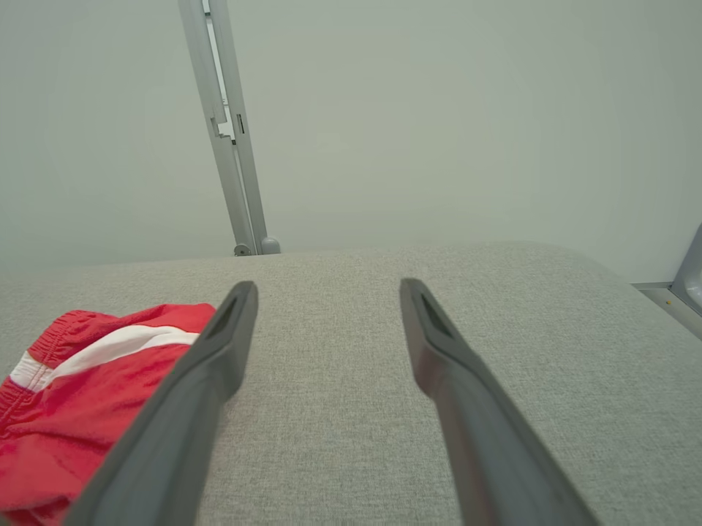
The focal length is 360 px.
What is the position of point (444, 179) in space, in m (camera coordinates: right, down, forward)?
(0.181, -0.165, 0.734)

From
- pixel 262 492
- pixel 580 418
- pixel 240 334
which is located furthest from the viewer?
pixel 580 418

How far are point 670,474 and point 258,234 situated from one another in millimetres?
710

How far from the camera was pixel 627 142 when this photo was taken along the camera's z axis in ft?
2.33

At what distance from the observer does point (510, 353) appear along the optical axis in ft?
0.99

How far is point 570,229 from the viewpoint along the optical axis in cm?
79.8

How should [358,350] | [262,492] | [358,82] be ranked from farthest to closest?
[358,82] > [358,350] > [262,492]

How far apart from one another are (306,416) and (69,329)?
0.18 meters

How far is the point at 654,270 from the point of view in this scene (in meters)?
0.86

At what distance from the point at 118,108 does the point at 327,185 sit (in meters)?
0.42

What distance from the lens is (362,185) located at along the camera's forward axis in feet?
2.41

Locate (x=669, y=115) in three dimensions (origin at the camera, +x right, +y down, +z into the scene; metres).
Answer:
(0.574, -0.268, 0.686)

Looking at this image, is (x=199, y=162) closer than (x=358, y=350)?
No

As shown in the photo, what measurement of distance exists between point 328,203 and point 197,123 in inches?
11.64

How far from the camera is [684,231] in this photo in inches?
31.83

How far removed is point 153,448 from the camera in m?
0.06

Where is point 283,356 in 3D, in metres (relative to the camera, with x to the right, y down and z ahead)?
(-0.057, 0.078, 0.297)

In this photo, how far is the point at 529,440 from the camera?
0.07 meters

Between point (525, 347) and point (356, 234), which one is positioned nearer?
point (525, 347)

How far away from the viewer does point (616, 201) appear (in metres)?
0.77

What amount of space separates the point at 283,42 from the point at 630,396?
656mm

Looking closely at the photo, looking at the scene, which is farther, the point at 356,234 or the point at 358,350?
the point at 356,234

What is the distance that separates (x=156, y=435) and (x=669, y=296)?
3.703 ft
